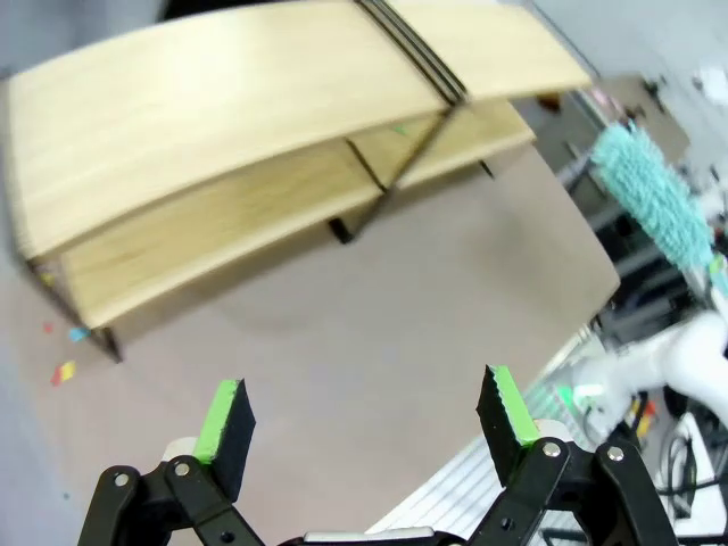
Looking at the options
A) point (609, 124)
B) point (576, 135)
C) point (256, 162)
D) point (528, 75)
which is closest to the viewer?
point (256, 162)

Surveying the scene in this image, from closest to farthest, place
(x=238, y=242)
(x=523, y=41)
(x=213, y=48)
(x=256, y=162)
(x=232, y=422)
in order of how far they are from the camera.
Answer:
(x=232, y=422) < (x=256, y=162) < (x=213, y=48) < (x=238, y=242) < (x=523, y=41)

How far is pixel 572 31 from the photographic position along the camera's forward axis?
225.0 cm

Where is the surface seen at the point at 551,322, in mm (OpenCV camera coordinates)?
(387, 89, 793)

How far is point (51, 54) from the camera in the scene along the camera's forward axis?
1402 mm

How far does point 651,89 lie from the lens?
6.157 ft

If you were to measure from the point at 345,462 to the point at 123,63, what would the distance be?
566 millimetres

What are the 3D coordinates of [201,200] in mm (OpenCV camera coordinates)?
(-193, -93, 460)

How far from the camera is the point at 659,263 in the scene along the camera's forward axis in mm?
1755

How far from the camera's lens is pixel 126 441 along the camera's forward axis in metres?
0.47

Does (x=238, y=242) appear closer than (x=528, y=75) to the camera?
Yes

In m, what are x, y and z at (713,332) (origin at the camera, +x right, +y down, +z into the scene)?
(0.699, 0.107, 0.609)

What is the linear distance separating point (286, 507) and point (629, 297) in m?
2.08

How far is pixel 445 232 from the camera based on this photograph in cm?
77.6

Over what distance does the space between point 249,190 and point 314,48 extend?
194 mm

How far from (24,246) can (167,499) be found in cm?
23.2

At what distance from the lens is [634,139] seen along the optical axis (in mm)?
505

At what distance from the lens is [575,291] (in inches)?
33.59

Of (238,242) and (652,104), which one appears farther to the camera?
(652,104)

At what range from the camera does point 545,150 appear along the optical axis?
2.54 m

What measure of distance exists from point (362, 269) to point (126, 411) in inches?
16.90

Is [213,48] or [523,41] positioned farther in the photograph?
[523,41]

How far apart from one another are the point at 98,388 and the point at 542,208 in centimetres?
95.6
